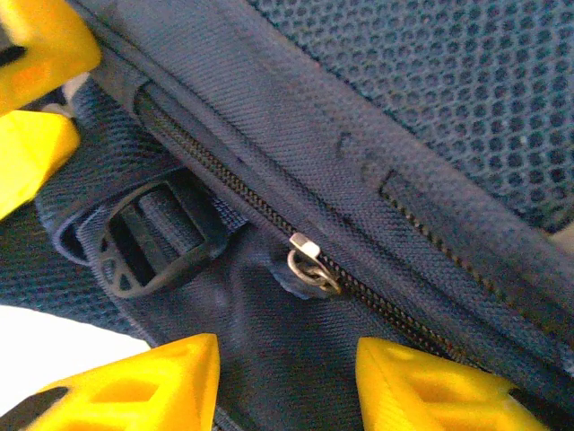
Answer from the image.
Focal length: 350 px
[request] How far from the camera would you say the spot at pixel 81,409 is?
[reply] 5.8 cm
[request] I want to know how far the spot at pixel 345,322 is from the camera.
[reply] 10.3 cm
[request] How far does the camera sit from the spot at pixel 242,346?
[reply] 10.2 cm
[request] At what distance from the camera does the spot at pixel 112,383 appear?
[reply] 6.8 cm
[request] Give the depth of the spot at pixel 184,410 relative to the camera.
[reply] 6.7 cm
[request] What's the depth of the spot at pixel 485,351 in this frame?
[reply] 6.7 cm
